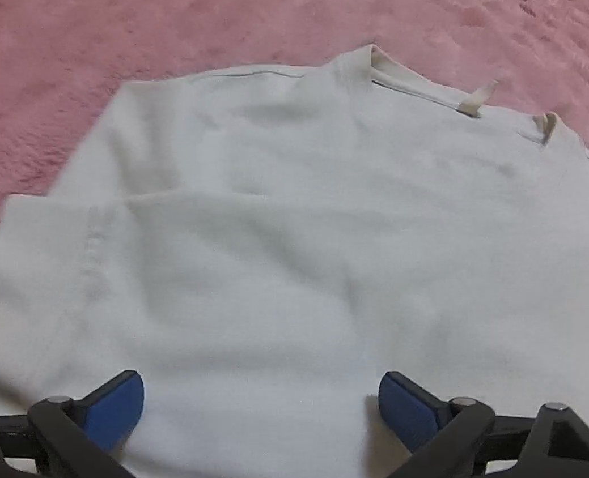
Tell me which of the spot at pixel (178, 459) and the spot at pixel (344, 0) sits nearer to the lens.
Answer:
spot at pixel (178, 459)
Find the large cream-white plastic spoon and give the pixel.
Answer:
large cream-white plastic spoon not visible
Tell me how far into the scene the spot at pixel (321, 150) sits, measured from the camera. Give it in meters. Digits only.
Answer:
0.235
